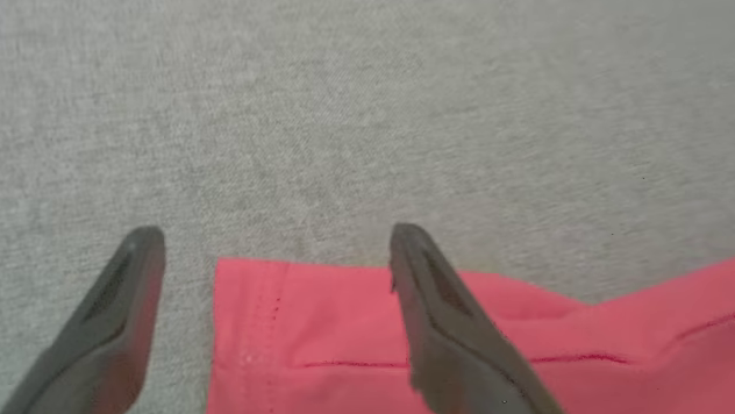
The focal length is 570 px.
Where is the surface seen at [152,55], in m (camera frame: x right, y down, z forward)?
(-0.069, -0.049, 0.175)

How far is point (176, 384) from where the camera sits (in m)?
0.131

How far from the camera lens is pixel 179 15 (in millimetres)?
187

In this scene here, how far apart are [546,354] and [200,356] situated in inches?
3.31

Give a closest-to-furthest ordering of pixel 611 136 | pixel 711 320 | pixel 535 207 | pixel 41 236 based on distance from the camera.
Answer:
pixel 41 236 < pixel 711 320 < pixel 535 207 < pixel 611 136

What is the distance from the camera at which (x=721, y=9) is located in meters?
0.266

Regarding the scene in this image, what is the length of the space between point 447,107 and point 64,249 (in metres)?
0.126

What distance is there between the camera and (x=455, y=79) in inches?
7.95

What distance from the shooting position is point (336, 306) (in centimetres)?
14.4

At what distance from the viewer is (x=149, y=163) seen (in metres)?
0.156

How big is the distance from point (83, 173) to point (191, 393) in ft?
0.222

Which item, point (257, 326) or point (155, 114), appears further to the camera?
point (155, 114)

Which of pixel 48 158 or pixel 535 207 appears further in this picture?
pixel 535 207

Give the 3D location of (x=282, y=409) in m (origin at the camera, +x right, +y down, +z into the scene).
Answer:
(-0.019, 0.046, 0.128)

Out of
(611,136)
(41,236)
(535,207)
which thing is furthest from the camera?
(611,136)

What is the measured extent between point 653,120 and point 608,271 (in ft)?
0.224

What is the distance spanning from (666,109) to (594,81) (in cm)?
2.7

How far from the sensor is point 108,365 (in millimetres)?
73

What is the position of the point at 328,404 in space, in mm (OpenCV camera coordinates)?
(-9, 45, 130)

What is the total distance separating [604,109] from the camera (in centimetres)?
21.2

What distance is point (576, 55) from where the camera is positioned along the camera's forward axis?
0.735 feet

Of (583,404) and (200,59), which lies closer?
(583,404)

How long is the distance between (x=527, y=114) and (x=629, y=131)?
3.7 cm
